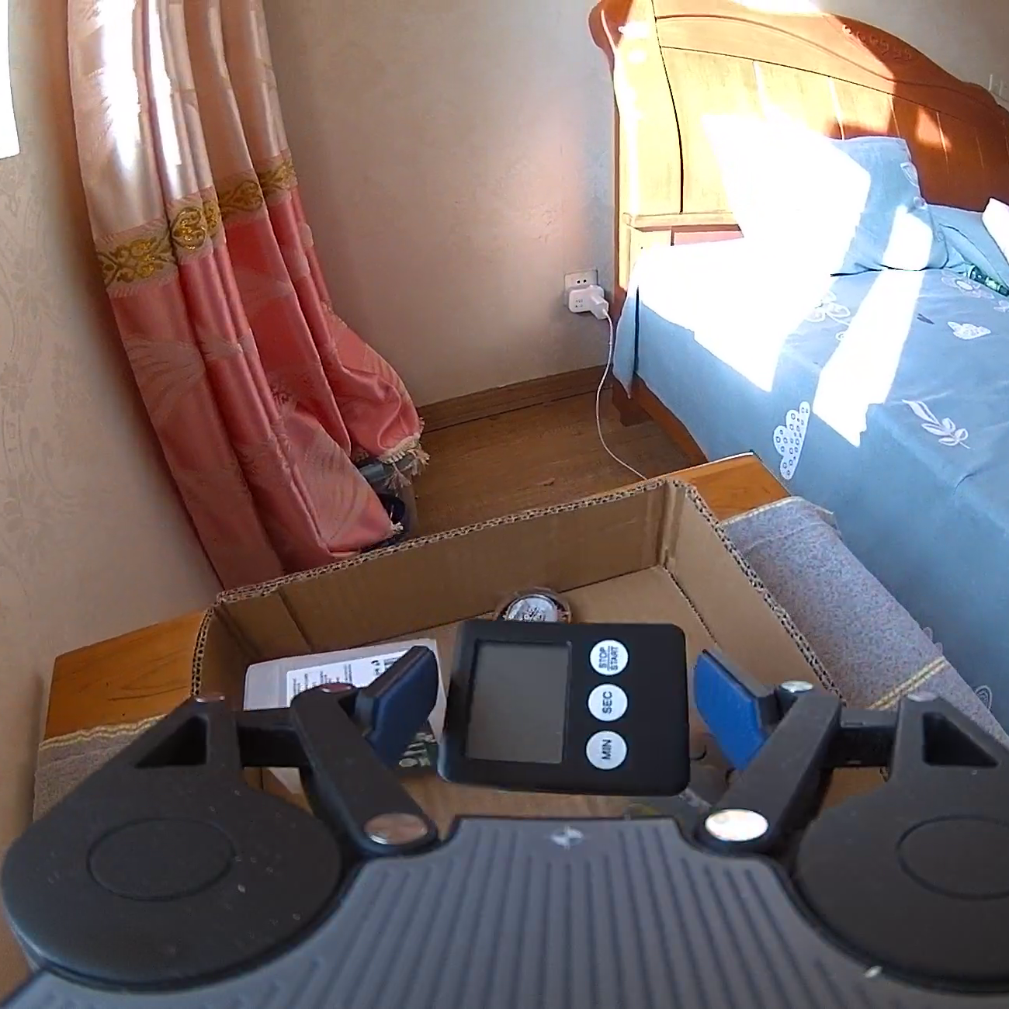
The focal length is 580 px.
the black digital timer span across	61 mm
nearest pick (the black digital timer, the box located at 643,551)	The black digital timer
